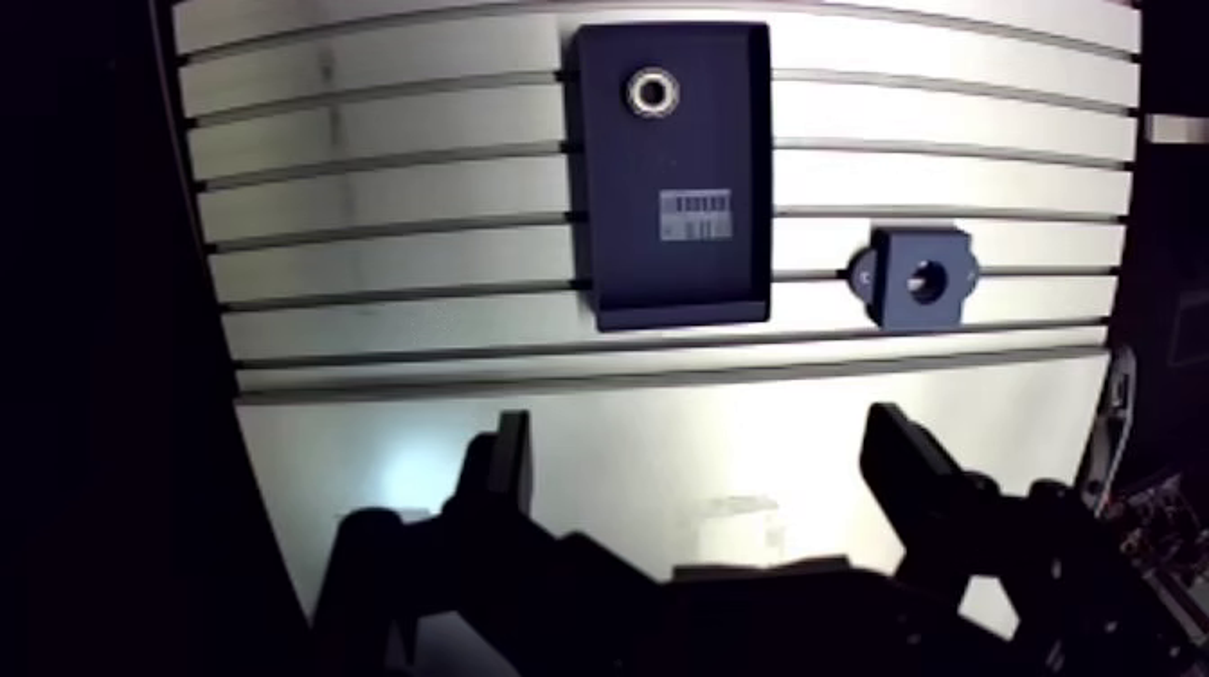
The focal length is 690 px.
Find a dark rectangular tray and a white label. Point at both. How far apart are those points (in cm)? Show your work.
Dark rectangular tray: pixel (621, 252), depth ≈ 48.4 cm
White label: pixel (697, 213), depth ≈ 47.4 cm
Difference in the image plane ≈ 5.9 cm
Depth difference = 48.4 - 47.4 = 1.0 cm
Straight-line distance = √(difference in the image plane² + depth difference²) = √(5.9² + 1.0²) = 6.0 cm
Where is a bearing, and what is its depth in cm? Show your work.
Location: (652, 92)
Edges: (626, 92), (679, 92)
Size in pixels = 679 - 626 = 53 px
True size ≈ 3.5 cm
Distance from the camera = focal length × true size / size in pixels = 690 × 3.5 / 53 = 45.6 cm
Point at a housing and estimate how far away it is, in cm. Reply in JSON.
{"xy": [954, 297], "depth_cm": 48.2}
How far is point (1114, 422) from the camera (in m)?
0.539
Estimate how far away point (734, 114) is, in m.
0.447
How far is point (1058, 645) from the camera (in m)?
0.091
